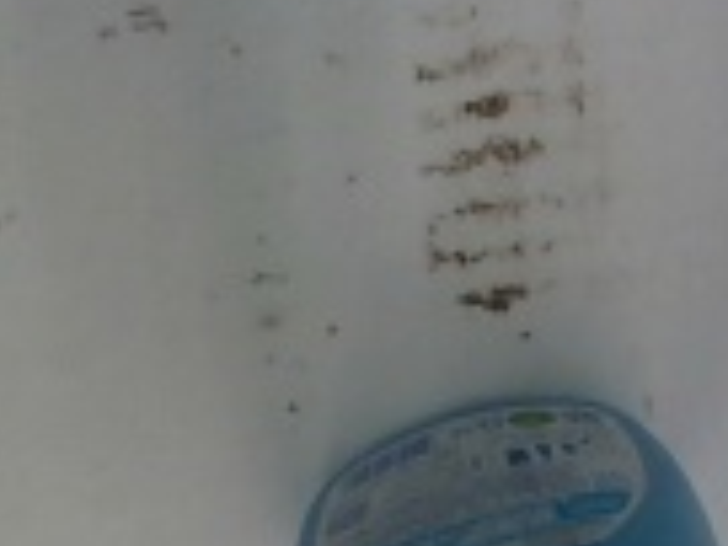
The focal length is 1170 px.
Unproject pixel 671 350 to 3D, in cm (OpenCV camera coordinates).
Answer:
(7.6, 1.9, 28.3)

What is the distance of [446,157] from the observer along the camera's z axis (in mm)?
278

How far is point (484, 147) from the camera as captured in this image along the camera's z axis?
27.8cm

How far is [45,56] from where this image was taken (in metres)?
0.276

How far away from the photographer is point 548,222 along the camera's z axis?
280mm

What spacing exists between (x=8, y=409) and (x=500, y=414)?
12.1 centimetres

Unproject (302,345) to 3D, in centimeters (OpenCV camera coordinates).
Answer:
(-1.5, 1.8, 28.5)

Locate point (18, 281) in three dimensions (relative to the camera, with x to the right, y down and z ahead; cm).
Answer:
(-8.3, 0.3, 28.4)

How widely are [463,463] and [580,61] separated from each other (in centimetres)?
9.8

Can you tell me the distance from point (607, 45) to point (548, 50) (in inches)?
0.54

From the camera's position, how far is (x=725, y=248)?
11.00 inches

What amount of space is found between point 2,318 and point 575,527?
152mm

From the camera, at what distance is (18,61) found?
277mm

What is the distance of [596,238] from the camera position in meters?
0.280

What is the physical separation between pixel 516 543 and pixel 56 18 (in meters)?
0.160

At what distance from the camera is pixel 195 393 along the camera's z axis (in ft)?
0.941

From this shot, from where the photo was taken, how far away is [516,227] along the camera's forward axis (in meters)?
0.280
